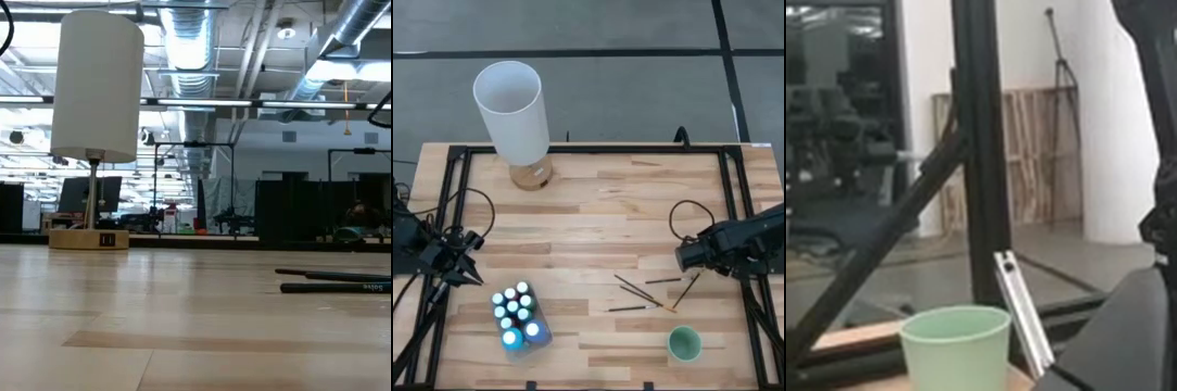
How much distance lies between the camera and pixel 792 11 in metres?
4.502

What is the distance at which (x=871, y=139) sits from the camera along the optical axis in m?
2.165

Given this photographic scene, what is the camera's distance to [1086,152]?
475.5 centimetres

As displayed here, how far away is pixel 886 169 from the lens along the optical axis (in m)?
2.186

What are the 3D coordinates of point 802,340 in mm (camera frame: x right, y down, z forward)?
(-159, 132, 775)

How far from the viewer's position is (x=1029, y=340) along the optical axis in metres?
0.777

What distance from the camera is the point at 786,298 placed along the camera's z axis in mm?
3819

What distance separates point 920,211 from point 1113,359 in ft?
2.385

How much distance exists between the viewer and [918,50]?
14.520ft

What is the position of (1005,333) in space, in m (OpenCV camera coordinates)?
(0.019, 0.099, 0.588)

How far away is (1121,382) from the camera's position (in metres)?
0.072

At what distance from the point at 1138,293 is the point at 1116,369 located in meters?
0.021

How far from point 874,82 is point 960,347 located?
410.7 centimetres

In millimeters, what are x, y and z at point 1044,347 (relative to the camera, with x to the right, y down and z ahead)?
(63, 145, 773)

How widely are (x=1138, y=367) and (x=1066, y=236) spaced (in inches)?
192.10

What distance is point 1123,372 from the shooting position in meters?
0.073
